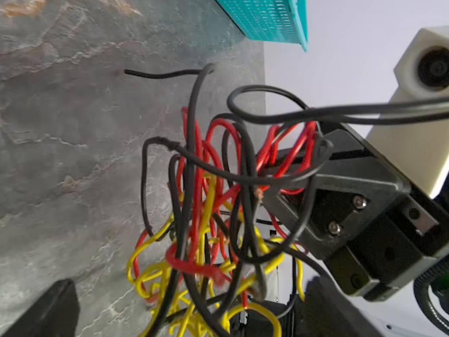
The distance from the fingertips to the teal basket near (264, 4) is 36 centimeters.
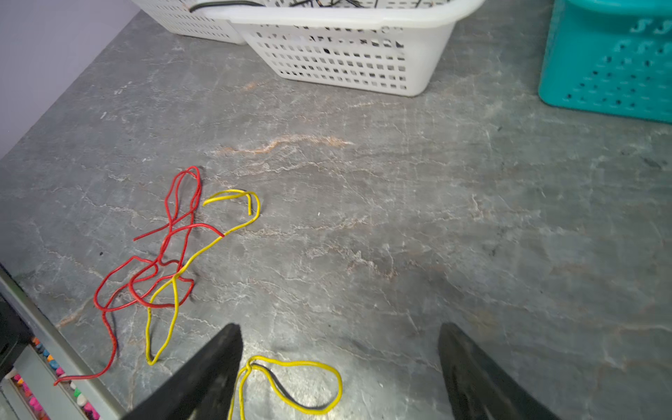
The distance from the fingertips to the teal basket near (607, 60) is 24 centimeters.
